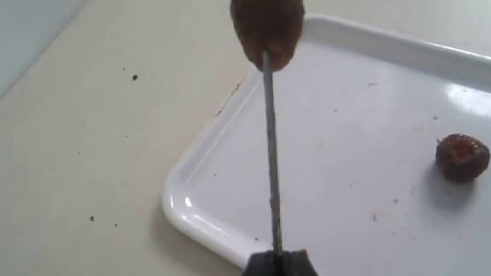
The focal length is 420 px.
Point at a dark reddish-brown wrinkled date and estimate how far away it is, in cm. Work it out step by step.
Position in the image: (462, 155)
Edges: (462, 135), (462, 182)
Apparent size = 182 - 135 = 47 px
Real size ~ 2.6 cm
Distance from the camera = focal length * real size / apparent size = 420 * 2.6 / 47 = 23.2 cm
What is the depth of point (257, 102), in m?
0.306
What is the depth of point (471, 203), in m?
0.238
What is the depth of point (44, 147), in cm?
32.7
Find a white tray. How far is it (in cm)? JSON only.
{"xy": [435, 262], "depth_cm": 22.6}
